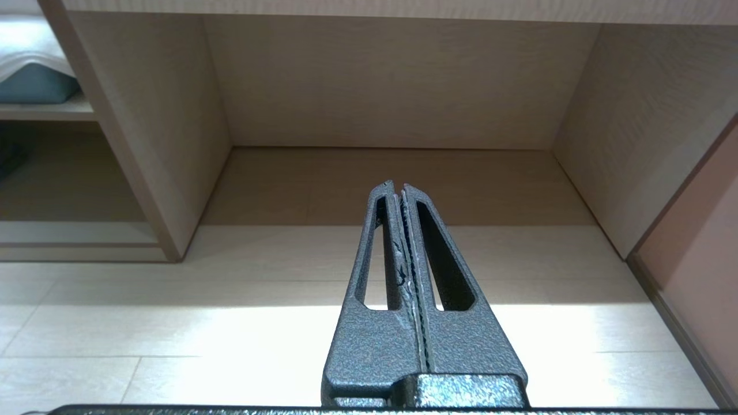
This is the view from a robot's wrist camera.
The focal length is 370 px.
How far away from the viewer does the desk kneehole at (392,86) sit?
118.5cm.
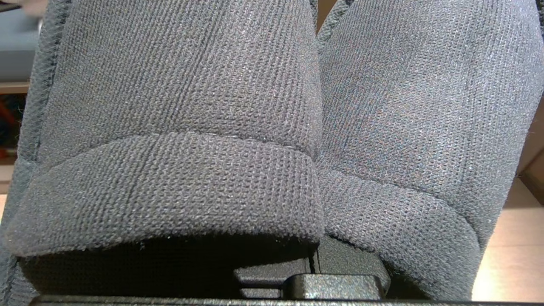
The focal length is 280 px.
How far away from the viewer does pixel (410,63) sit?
11.4cm.
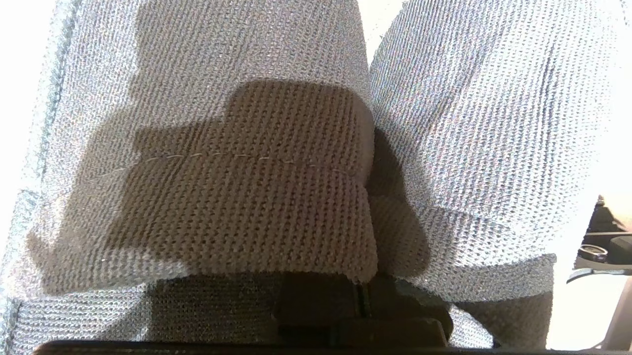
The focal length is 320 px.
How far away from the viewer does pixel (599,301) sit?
28.5cm.
